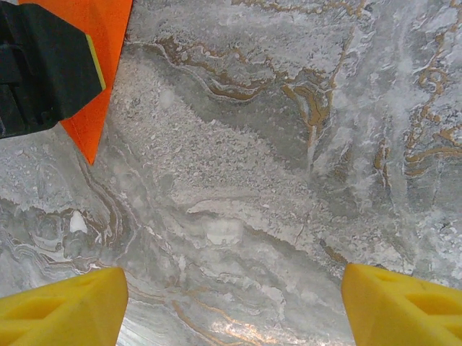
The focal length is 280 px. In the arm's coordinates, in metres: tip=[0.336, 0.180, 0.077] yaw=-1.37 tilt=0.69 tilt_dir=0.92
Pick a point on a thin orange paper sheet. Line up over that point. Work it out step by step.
Thin orange paper sheet: at (102, 18)
Spot straight below the gripper: (289, 246)
Error right in the image ≈ -0.131 m
Error up in the image ≈ 0.157 m
Image right, in the arm's axes = (cos(yaw), sin(yaw)) = (cos(-1.37), sin(-1.37)) = (0.199, -0.980)
Image up, in the arm's axes = (-sin(yaw), cos(yaw)) = (0.980, 0.199)
Move = error right · image right + error up · image up = -0.131 · (0.199, -0.980) + 0.157 · (0.980, 0.199) = (0.128, 0.160) m
Target = tip + move = (0.336, 0.180) + (0.128, 0.160) = (0.464, 0.340) m
Length of the move = √(0.128² + 0.160²) = 0.205 m
Lined up before moving (within 0.02 m)? 0.205 ≥ 0.02, so no
